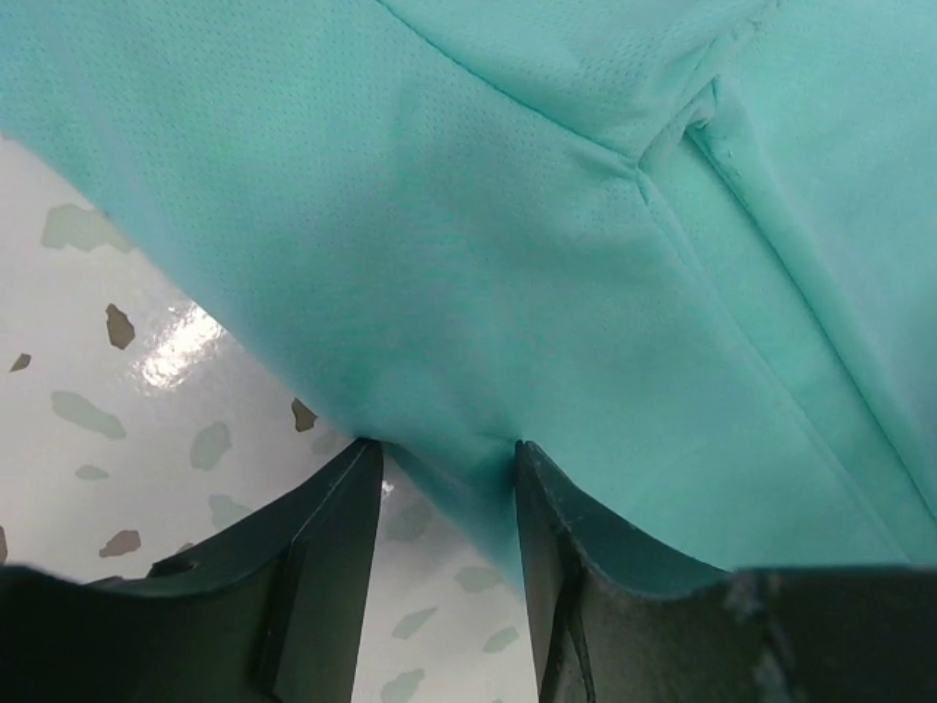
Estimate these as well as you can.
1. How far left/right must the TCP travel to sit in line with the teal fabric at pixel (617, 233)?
Right 0.042 m
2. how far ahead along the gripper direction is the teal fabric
0.034 m
